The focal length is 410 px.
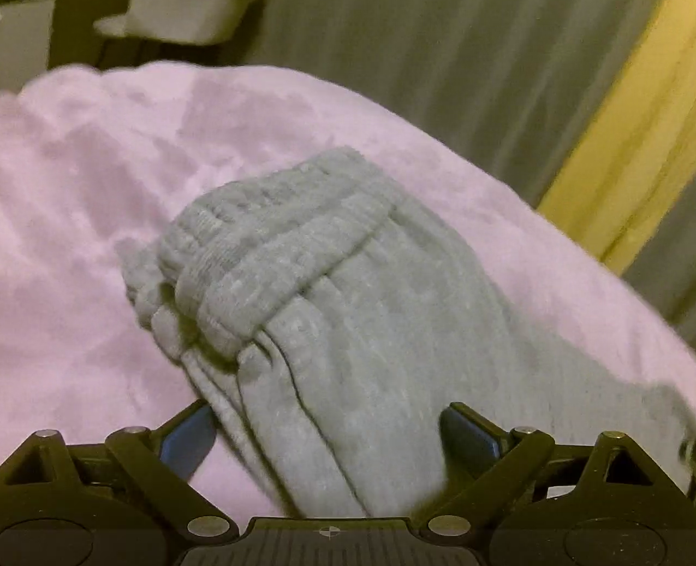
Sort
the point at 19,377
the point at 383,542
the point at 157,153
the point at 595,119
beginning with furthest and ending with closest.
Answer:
the point at 595,119 > the point at 157,153 > the point at 19,377 > the point at 383,542

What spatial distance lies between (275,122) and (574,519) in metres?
0.337

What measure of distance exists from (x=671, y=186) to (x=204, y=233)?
3.884ft

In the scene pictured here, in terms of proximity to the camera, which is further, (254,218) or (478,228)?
(478,228)

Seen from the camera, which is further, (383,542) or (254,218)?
(254,218)

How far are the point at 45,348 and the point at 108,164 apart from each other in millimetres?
133

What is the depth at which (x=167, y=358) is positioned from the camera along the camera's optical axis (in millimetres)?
148

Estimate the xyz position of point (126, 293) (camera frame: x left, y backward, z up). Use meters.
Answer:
(0.097, -0.163, -0.003)

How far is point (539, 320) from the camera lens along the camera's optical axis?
0.271 meters

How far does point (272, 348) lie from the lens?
0.123 m

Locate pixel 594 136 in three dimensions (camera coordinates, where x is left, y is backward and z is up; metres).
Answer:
(-0.655, -0.905, 0.399)

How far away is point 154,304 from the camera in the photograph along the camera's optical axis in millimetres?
153

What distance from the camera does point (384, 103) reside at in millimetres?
1146

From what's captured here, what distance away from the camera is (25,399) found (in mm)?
107

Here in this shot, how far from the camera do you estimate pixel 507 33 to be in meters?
0.891

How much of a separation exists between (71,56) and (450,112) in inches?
42.90

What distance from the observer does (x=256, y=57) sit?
124.5cm

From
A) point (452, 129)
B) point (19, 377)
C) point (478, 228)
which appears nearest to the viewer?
point (19, 377)

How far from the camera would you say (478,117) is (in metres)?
1.043

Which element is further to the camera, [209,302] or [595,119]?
[595,119]

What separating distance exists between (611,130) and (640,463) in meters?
1.111

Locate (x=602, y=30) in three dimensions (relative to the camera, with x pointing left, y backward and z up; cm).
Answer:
(-65.5, -75.4, 65.8)

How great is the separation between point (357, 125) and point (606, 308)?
0.301 metres
